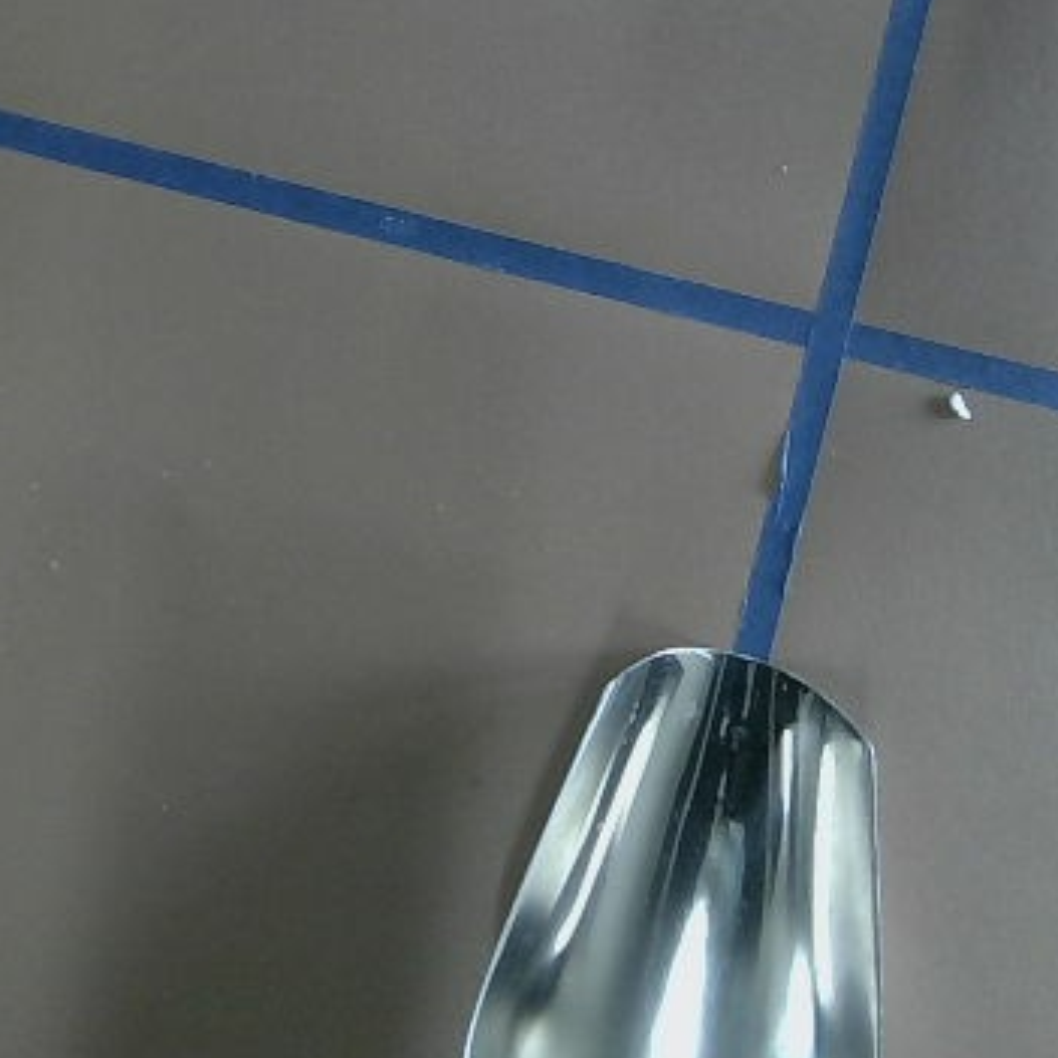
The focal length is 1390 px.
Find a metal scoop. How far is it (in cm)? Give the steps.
Position in the image: (679, 990)
Edges: (516, 902), (875, 902)
Size in pixels = 875 - 516 = 359 px
Physical size: about 9.0 cm
Depth = focal length * physical size / size in pixels = 1390 * 9.0 / 359 = 34.8 cm
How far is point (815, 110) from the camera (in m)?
0.38
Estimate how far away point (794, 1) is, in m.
0.38
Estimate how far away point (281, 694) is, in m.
0.37
